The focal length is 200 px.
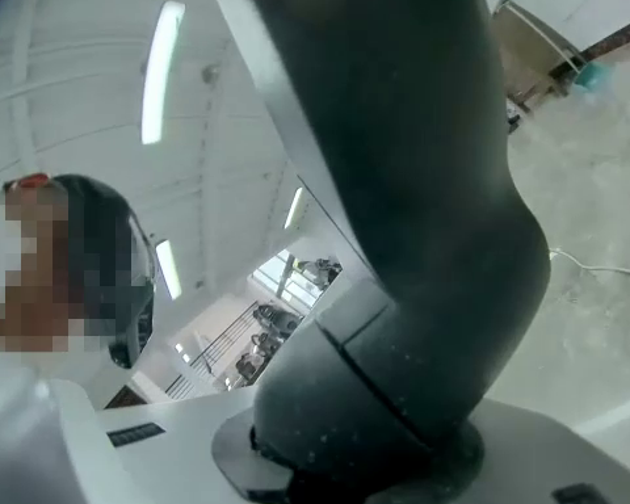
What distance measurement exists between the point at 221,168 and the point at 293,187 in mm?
1884

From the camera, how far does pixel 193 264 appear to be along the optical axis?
358.7 cm

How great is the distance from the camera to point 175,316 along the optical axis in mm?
3698

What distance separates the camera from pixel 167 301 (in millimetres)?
3361

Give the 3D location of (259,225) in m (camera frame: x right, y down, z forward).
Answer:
(-1.369, -0.663, 4.896)

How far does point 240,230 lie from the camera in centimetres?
433.4

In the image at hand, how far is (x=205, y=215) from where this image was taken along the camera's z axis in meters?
3.229

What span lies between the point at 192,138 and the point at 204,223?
4.778 ft

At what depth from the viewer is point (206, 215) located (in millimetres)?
3248

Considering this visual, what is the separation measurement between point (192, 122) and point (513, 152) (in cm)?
330.8

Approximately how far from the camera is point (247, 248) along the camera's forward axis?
5025 mm

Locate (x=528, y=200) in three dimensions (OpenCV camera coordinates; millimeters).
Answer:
(1029, -297, 634)

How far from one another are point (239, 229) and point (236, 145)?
1827 mm

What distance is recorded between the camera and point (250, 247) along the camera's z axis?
5102mm

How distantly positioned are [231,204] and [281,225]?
1.742 meters

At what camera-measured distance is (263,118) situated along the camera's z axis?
294.6 centimetres

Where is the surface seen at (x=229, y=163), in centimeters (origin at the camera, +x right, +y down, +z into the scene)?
(-137.2, -139.3, 299.7)
